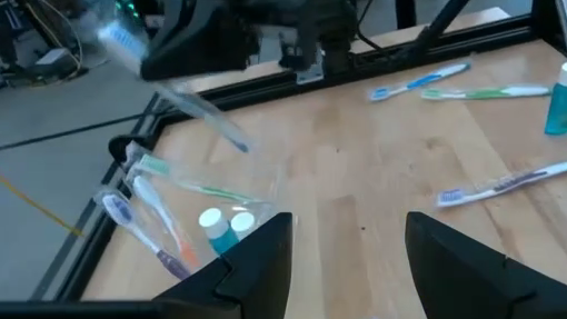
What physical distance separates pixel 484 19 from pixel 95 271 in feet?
2.606

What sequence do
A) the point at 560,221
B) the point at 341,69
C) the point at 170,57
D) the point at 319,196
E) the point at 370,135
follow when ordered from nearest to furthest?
1. the point at 170,57
2. the point at 560,221
3. the point at 319,196
4. the point at 370,135
5. the point at 341,69

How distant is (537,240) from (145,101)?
307.6 centimetres

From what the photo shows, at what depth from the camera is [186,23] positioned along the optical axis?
0.287 metres

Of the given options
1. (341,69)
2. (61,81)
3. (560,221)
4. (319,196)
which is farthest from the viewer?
(61,81)

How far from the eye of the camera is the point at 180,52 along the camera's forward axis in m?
0.269

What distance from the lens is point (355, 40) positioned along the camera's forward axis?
752 mm

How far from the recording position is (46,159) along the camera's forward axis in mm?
2746

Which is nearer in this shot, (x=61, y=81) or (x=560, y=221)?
(x=560, y=221)

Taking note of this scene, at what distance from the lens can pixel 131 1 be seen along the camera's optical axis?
327mm

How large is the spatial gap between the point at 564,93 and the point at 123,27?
0.454m

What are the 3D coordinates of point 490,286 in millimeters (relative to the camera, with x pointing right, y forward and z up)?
(37, 60, -22)

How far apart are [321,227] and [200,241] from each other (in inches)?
6.17

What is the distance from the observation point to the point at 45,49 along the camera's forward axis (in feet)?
14.142

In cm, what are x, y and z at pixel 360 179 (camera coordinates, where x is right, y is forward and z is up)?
(10.1, 46.4, -2.6)

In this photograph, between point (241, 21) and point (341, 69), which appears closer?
point (241, 21)

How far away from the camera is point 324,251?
15.64 inches

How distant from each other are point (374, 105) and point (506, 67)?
0.734 feet

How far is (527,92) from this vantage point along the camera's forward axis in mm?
486

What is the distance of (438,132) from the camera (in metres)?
0.486

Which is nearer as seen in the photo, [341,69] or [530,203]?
[530,203]

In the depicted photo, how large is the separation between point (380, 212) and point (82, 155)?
106.38 inches

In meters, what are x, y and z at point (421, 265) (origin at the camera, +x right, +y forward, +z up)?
(0.036, 0.090, -0.027)
